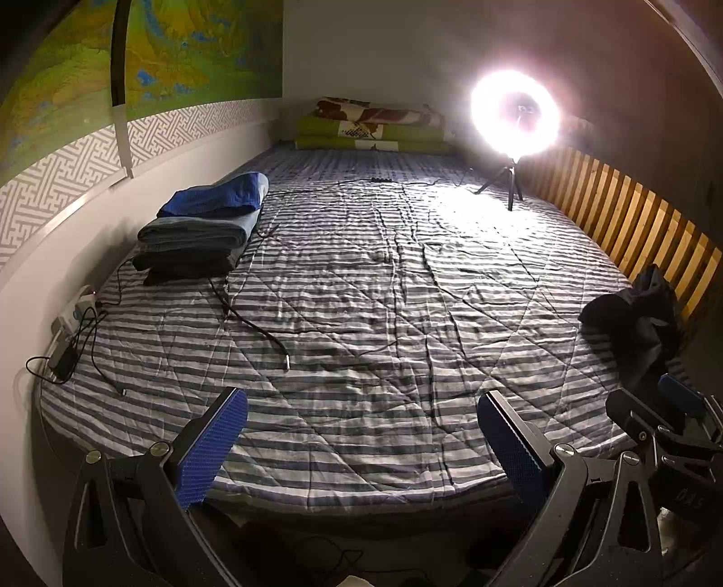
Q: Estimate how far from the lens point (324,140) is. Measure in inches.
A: 51.9 in
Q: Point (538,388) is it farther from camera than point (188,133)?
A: no
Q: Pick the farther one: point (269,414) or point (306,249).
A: point (306,249)
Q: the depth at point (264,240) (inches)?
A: 22.6 in
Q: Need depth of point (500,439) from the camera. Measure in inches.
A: 3.3 in
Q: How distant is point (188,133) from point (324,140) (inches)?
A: 31.8 in
